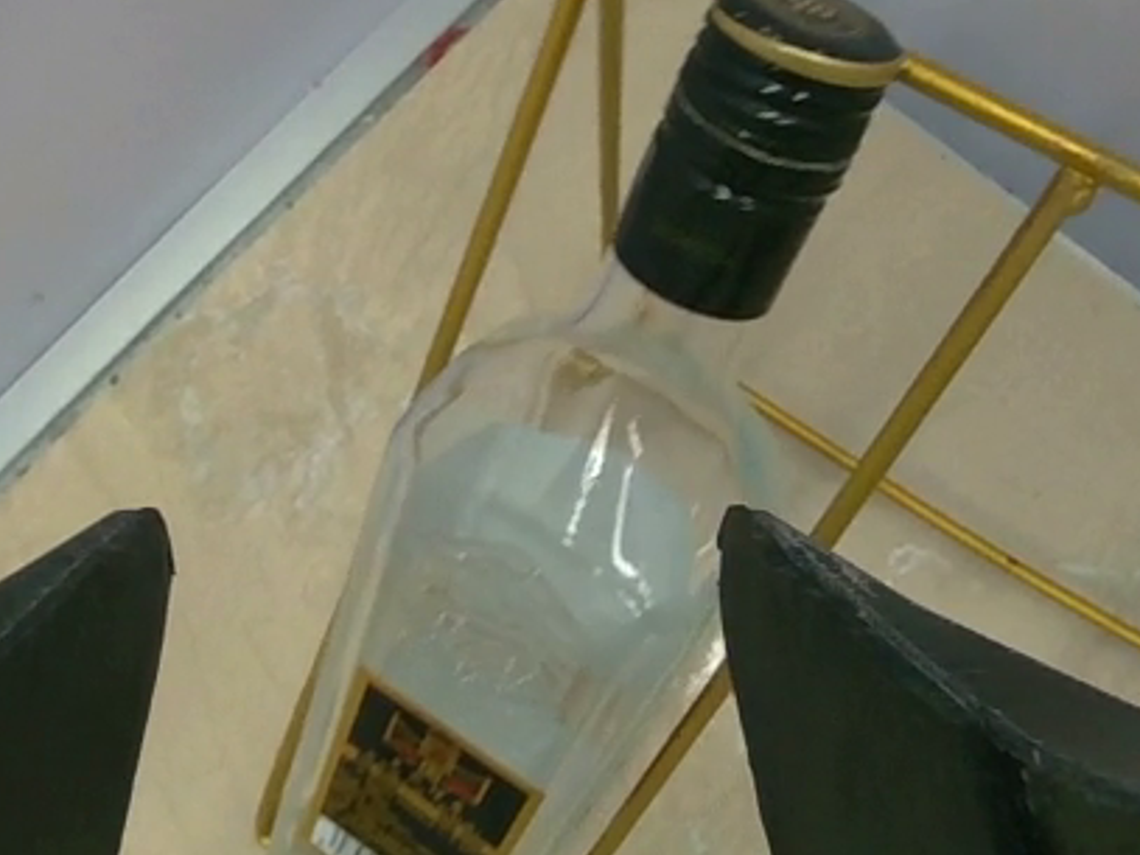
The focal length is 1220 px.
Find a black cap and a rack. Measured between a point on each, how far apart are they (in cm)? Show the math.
Black cap: at (794, 63), depth ≈ 16.6 cm
Rack: at (1090, 169), depth ≈ 17.8 cm
Gap in the image plane ≈ 4.9 cm
Depth gap = 17.8 − 16.6 = 1.2 cm
Distance = √(gap in the image plane² + depth gap²) = √(4.9² + 1.2²) = 5.0 cm
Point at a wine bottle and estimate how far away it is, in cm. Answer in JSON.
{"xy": [527, 626], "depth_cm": 21.3}
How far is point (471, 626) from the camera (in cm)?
21.8
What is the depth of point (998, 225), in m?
0.39
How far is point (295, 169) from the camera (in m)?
0.43
